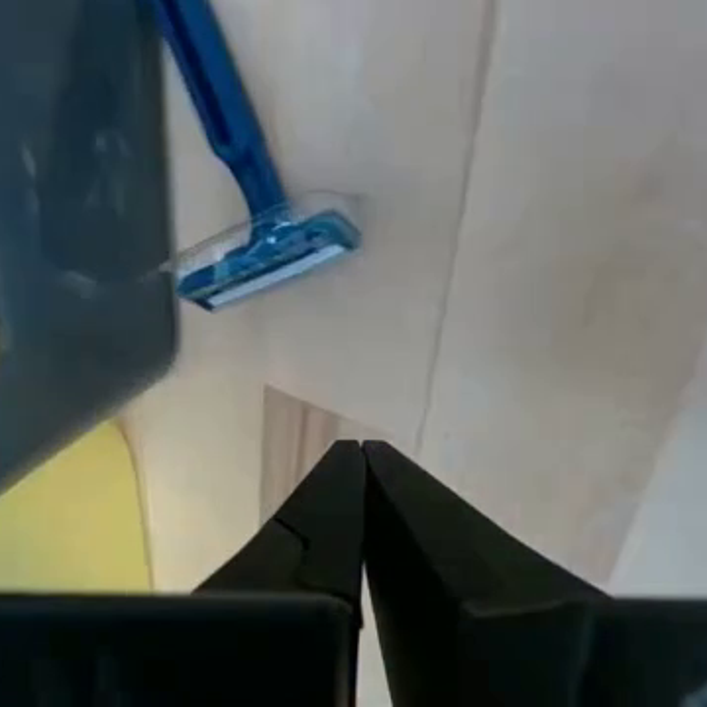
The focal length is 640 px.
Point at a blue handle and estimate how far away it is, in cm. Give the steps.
Location: (228, 124)
Endpoints: (197, 110), (242, 90)
Apparent span = sqrt((242 - 197)^2 + (110 - 90)^2) = 49 px
Real span: about 1.1 cm
Distance from the camera = focal length * real span / apparent span = 640 * 1.1 / 49 = 14.4 cm
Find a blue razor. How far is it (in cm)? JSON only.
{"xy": [297, 234], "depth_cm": 13.8}
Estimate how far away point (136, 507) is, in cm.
22.0
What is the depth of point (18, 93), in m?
0.12
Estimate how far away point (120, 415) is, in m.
0.21
